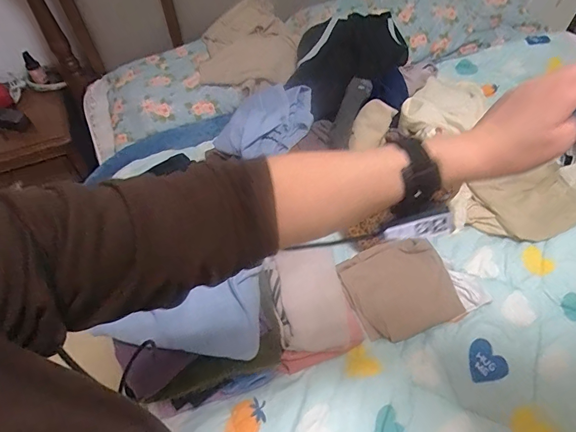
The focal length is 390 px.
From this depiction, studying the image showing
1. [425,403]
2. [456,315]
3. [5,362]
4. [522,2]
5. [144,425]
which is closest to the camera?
[5,362]

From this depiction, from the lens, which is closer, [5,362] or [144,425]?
[5,362]

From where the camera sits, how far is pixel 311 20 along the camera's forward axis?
1.33m

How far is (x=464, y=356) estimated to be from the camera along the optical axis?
85.4 cm

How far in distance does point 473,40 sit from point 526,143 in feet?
4.21

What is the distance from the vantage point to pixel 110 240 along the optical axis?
0.721 feet

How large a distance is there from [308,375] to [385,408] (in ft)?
0.57

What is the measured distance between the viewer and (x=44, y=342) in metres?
0.20

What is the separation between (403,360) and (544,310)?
1.179 feet

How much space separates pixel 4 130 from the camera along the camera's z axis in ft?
4.67

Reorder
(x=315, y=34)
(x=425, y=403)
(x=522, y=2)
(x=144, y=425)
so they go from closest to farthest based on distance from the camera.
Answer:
(x=144, y=425) → (x=425, y=403) → (x=315, y=34) → (x=522, y=2)

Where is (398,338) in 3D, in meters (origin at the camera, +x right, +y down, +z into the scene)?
(0.257, 0.287, 0.902)

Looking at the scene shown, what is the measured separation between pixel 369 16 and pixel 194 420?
122.6cm

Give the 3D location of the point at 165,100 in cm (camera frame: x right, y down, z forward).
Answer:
(-38.9, -36.8, 122.2)

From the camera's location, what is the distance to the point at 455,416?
0.80 metres

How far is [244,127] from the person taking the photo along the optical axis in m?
1.03

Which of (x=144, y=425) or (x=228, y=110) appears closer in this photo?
(x=144, y=425)

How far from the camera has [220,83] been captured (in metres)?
1.24

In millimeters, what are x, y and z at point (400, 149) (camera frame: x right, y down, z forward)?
(96, -57, 328)

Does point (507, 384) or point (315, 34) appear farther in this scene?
point (315, 34)

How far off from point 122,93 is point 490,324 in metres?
1.24

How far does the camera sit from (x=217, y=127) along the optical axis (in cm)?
121.8

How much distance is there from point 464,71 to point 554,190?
52.8 centimetres
